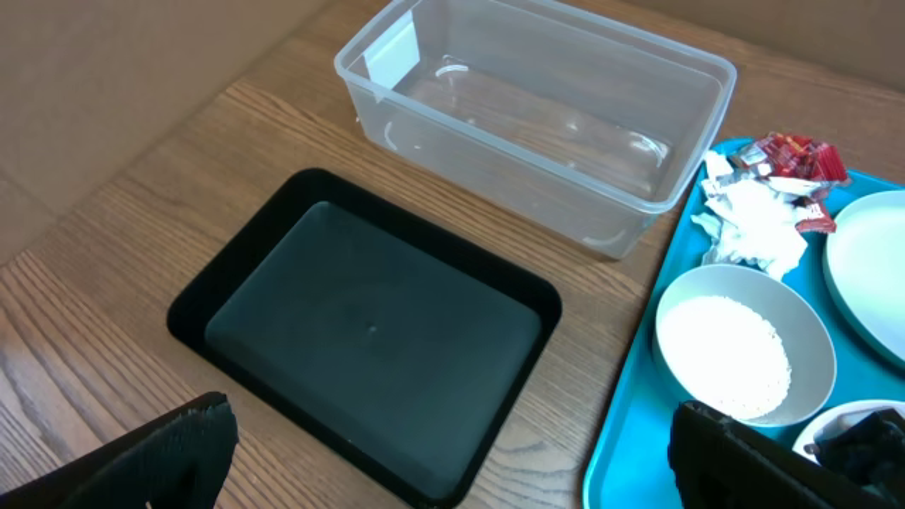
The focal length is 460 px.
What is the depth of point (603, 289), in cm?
40.1
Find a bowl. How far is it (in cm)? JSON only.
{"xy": [733, 282], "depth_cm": 36.0}
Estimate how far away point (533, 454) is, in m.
0.34
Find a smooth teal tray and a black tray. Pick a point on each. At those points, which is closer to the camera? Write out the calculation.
Smooth teal tray: pixel (629, 478), depth ≈ 32.6 cm
Black tray: pixel (378, 325), depth ≈ 39.0 cm
Comparison: 32.6 < 39.0
Closer: smooth teal tray
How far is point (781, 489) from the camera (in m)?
0.07
